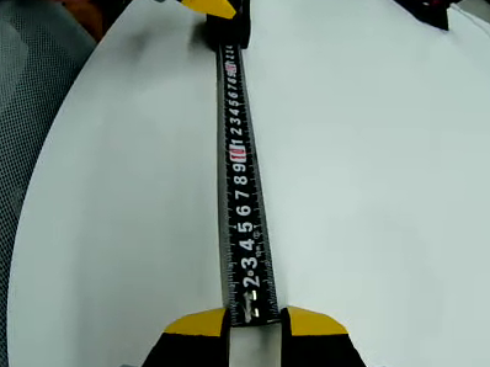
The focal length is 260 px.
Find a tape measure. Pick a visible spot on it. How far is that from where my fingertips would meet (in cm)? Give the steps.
Where the fingertips would meet: at (263, 298), depth ≈ 12.5 cm
Tape measure: at (248, 271), depth ≈ 12.2 cm
Forward = object depth − fingertip depth = 12.2 − 12.5 = -0.3 cm
Right of the fingertips ≈ -0.8 cm
Down from the fingertips ≈ -1.7 cm
Straight-line distance = √(forward² + right² + down²) = √((-0.3)² + (-0.8)² + (-1.7)²) = 1.9 cm
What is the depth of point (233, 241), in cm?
13.3
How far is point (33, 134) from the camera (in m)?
0.210
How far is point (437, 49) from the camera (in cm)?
28.5
